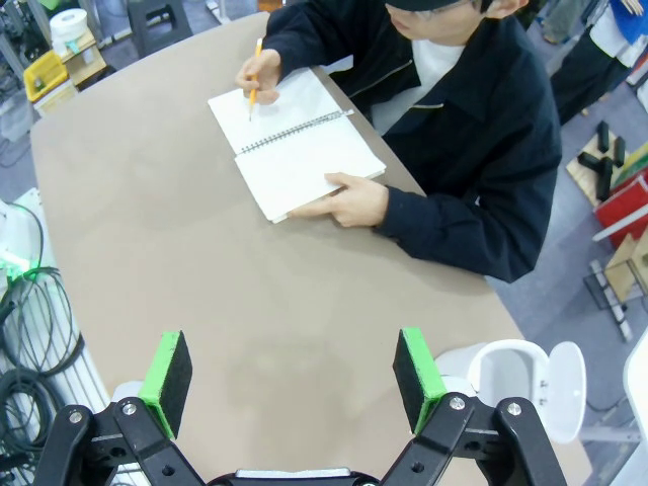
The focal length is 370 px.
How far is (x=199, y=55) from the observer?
2.165 ft

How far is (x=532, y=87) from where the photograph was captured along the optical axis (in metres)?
0.421

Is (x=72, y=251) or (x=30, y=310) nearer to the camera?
(x=72, y=251)

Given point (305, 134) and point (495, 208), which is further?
point (305, 134)

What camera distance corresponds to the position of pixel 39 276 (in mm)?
613

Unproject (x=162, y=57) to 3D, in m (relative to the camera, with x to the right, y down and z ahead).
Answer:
(-0.341, -0.409, 0.652)

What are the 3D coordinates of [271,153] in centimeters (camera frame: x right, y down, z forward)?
(-8.7, -16.2, 59.6)

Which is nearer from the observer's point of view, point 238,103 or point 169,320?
point 169,320

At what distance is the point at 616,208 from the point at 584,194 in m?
0.228

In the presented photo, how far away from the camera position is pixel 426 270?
21.82 inches

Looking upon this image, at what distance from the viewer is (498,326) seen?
53.5 centimetres

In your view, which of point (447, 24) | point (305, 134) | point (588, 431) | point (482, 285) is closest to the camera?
point (447, 24)

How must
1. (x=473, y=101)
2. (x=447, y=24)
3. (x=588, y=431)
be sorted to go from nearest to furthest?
(x=447, y=24) → (x=473, y=101) → (x=588, y=431)

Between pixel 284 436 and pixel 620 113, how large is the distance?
3.237 m

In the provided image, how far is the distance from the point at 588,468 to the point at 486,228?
0.502 meters

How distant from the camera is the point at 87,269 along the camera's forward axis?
1.654ft

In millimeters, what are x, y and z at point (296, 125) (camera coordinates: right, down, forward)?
(-49, -220, 618)

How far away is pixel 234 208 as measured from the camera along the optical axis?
559 millimetres

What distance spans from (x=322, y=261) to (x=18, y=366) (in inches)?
26.04

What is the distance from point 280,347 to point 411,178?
0.347m

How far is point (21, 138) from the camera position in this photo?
1492 millimetres

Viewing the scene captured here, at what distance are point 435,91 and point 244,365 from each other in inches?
19.87

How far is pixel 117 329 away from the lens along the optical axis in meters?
0.482
